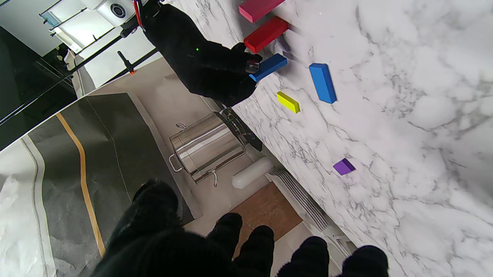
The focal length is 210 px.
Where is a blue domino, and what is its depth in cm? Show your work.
Location: (319, 68)
Endpoints: (317, 63), (328, 102)
Span in pixels = sqrt((328 - 317)**2 + (102 - 63)**2) = 41 px
Real span ~ 4.4 cm
Depth = focal length * real span / span in pixels = 210 * 4.4 / 41 = 22.5 cm
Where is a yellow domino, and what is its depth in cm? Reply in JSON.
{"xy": [290, 103], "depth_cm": 31.9}
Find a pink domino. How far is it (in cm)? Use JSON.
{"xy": [254, 10], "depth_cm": 17.8}
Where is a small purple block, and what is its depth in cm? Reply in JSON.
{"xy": [343, 166], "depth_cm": 30.4}
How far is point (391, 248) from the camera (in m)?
0.370
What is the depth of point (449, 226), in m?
0.200
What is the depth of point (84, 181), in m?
0.848
